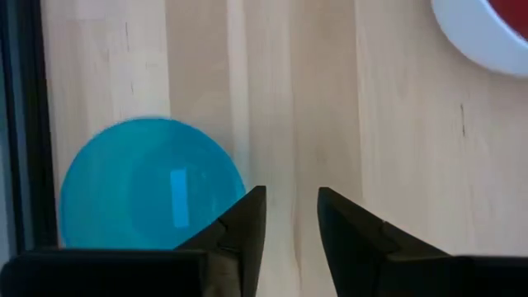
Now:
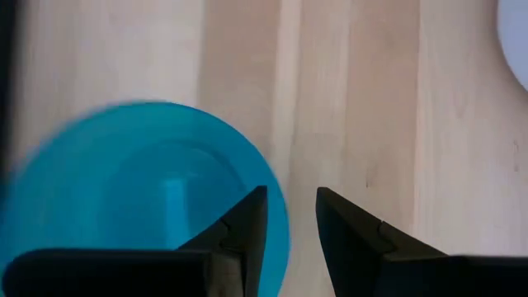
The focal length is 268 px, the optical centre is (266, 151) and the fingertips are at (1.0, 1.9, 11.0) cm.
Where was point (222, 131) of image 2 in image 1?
[193, 135]
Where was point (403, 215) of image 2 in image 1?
[353, 187]
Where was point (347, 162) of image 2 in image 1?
[299, 146]
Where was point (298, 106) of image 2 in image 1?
[251, 104]
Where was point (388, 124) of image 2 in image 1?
[333, 110]
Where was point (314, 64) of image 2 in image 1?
[261, 66]
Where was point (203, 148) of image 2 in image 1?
[186, 147]
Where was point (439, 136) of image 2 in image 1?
[382, 114]
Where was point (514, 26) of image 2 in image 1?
out of view
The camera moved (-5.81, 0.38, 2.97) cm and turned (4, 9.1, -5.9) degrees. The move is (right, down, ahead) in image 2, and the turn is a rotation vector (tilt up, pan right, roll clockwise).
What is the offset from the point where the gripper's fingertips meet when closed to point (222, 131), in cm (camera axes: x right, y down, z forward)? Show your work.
Match in image 1: (193, 135)
Lens distortion: small
Without the rotation = (193, 135) rotated by (-4, -9.1, 5.9) degrees = (146, 143)
Disparity in x = 146 - 222 = -76 px
Pixels from centre = 146 - 266 = -120 px
Depth = (focal length * move right - pixels from centre * move ahead) / disparity = (268 * (-5.81) - (-120) * 2.97) / (-76) = (-1557.08 - (-356.4)) / (-76) = -1200.68 / (-76) = 15.8 cm
Right of the camera = (x - centre x) * depth / focal length = (222 - 266) * 15.8 / 268 = -2.6 cm
Down from the camera = (y - centre y) * depth / focal length = (131 - 151) * 15.8 / 268 = -1.2 cm
Offset = (right, down, depth) - fingertips = (-2.6, -1.2, 15.8) - (1.0, 1.9, 11.0) = (-3.6, -3.1, 4.8) cm
Is that point where the fingertips would close? no
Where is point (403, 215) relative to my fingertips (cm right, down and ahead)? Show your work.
Match in image 1: (353, 187)
Lens distortion: small
Without the rotation = (353, 187) rotated by (-4, -9.1, 5.9) degrees = (304, 211)
Disparity in x = 304 - 403 = -99 px
Pixels from centre = 304 - 266 = 38 px
Depth = (focal length * move right - pixels from centre * move ahead) / disparity = (268 * (-5.81) - 38 * 2.97) / (-99) = (-1557.08 - 112.86) / (-99) = -1669.94 / (-99) = 16.9 cm
Right of the camera = (x - centre x) * depth / focal length = (403 - 266) * 16.9 / 268 = 8.6 cm
Down from the camera = (y - centre y) * depth / focal length = (215 - 151) * 16.9 / 268 = 4.0 cm
Offset = (right, down, depth) - fingertips = (8.6, 4.0, 16.9) - (1.0, 1.9, 11.0) = (7.6, 2.1, 5.9) cm
Is that point where the fingertips would close? no
